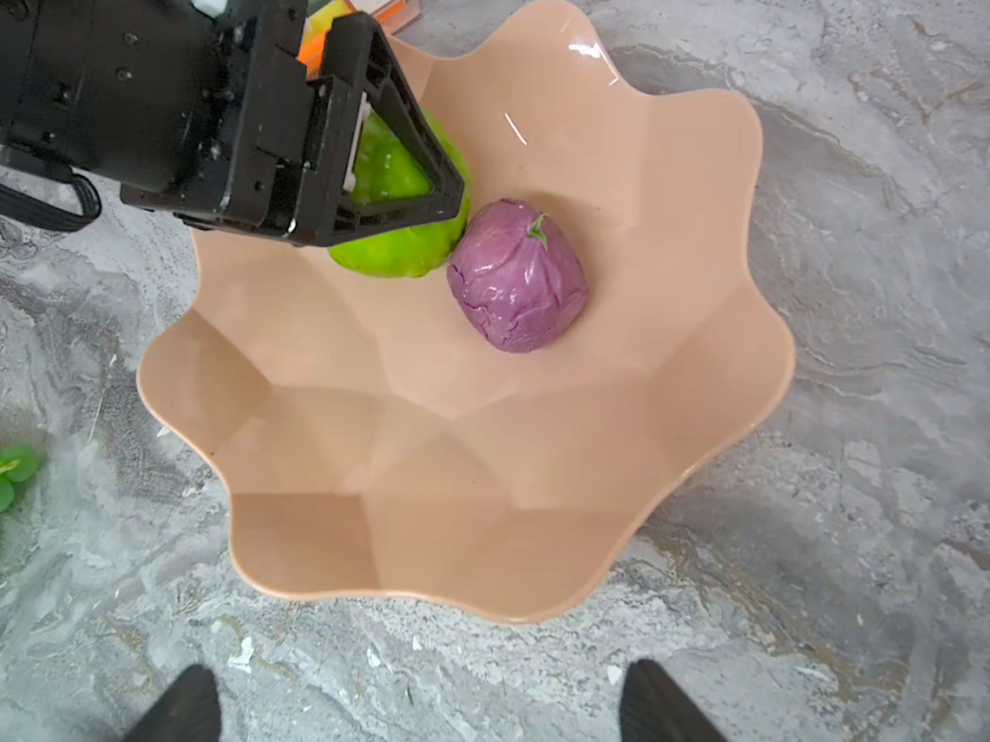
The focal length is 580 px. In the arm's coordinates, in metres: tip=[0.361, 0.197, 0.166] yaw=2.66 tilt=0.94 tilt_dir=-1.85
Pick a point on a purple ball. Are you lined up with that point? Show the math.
Purple ball: at (515, 269)
Where the gripper would land if it went straight down: (516, 672)
Error right in the picture ~ 0.017 m
Error up in the picture ~ 0.131 m
Picture right, in the arm's axes = (cos(yaw), sin(yaw)) = (cos(2.66), sin(2.66)) = (-0.886, 0.463)
Picture up, in the arm's axes = (-sin(yaw), cos(yaw)) = (-0.463, -0.886)
Move = error right * picture right + error up * picture up = 0.017 * (-0.886, 0.463) + 0.131 * (-0.463, -0.886) = (-0.076, -0.108) m
New position = tip + move = (0.361, 0.197) + (-0.076, -0.108) = (0.285, 0.089) m
Distance to move = sqrt((-0.076)**2 + (-0.108)**2) = 0.132 m
Lined up (within 0.02 m)? 0.132 >= 0.02, so no
